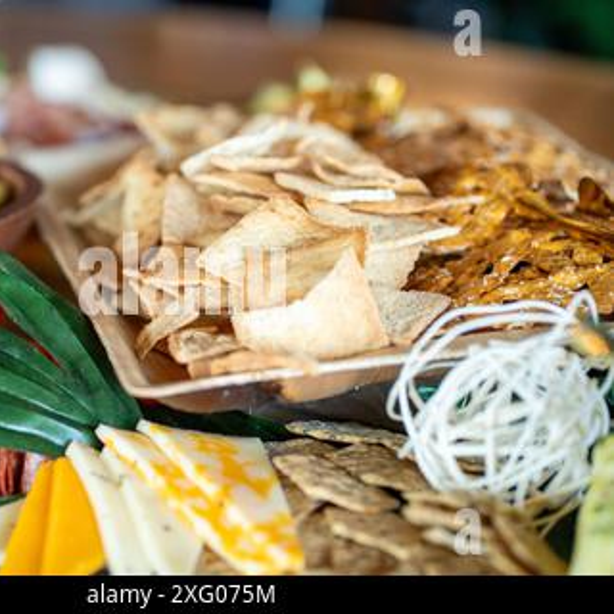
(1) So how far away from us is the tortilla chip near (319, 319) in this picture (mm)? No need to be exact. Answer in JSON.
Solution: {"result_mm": 517}
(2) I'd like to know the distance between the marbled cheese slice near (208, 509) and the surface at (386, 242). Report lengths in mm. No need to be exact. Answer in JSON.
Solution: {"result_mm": 131}
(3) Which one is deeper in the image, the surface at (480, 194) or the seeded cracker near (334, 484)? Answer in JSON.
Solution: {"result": "surface at (480, 194)"}
